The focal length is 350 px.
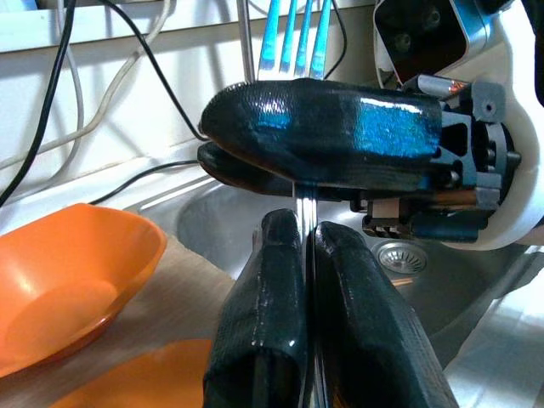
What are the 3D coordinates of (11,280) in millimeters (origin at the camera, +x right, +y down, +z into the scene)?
(-237, 67, 306)

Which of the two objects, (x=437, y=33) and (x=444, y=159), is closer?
(x=444, y=159)

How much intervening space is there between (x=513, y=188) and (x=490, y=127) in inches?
0.99

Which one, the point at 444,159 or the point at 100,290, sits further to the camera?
the point at 100,290

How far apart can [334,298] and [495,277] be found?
12.00 inches

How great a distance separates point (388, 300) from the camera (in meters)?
0.06

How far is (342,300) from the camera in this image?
62 millimetres

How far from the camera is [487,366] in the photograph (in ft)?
0.71

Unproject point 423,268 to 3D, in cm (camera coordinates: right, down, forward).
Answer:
(25.2, 10.7, 58.1)

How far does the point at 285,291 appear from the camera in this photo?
63 millimetres

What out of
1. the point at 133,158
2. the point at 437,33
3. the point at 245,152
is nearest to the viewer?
the point at 245,152

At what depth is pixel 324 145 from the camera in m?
0.09

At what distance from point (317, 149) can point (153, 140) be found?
18.88 inches

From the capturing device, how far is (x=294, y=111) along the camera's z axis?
8.4 cm

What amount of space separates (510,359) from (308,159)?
8.81 inches

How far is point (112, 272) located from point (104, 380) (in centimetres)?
12.1

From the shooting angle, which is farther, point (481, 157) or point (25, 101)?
point (25, 101)

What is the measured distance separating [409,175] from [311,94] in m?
0.04

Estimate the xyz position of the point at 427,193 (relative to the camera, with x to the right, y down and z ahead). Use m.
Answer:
(0.048, -0.004, 0.107)

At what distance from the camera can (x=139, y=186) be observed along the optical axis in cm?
49.6

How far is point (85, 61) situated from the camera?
0.42 metres

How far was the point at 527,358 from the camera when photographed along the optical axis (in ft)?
0.72

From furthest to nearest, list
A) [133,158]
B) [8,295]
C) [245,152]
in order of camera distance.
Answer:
[133,158] > [8,295] > [245,152]
